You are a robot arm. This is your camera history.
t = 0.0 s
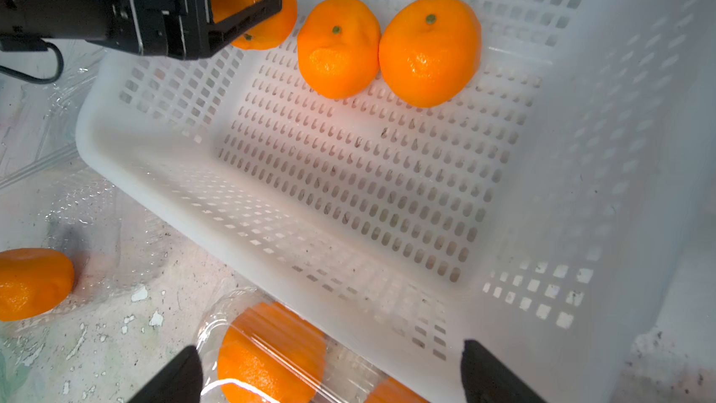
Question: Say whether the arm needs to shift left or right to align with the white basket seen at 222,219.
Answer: left

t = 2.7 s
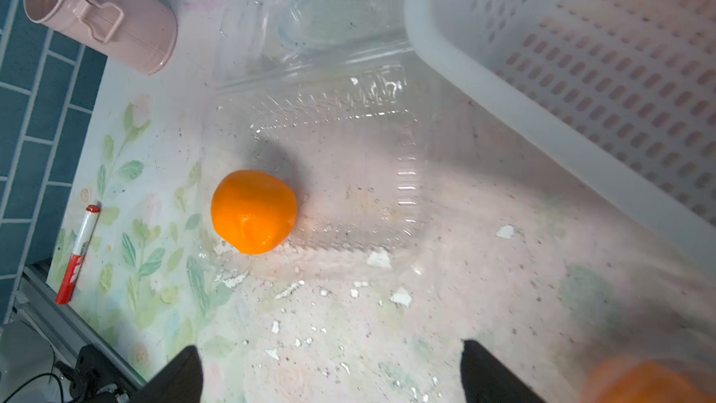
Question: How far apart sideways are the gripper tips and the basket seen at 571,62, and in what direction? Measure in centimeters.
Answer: right by 18.3 centimetres

